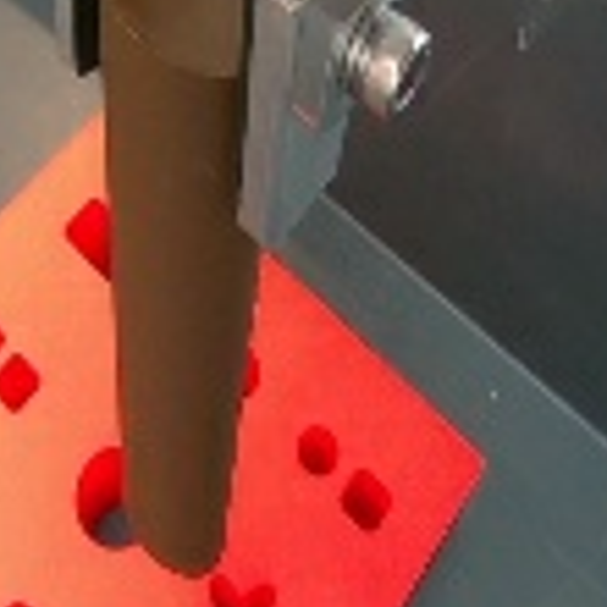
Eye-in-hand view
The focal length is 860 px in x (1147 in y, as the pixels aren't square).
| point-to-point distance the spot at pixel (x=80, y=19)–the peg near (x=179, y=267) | 3.8 centimetres |
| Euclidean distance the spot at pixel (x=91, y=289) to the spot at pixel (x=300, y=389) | 10.3 centimetres |
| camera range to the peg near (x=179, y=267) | 15.7 centimetres |
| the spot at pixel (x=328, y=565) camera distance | 35.7 centimetres |
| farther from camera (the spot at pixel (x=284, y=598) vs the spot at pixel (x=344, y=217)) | the spot at pixel (x=344, y=217) |
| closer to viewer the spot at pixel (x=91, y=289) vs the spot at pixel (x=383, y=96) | the spot at pixel (x=383, y=96) |
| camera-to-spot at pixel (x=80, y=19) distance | 14.4 centimetres |
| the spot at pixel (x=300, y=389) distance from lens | 38.9 centimetres |
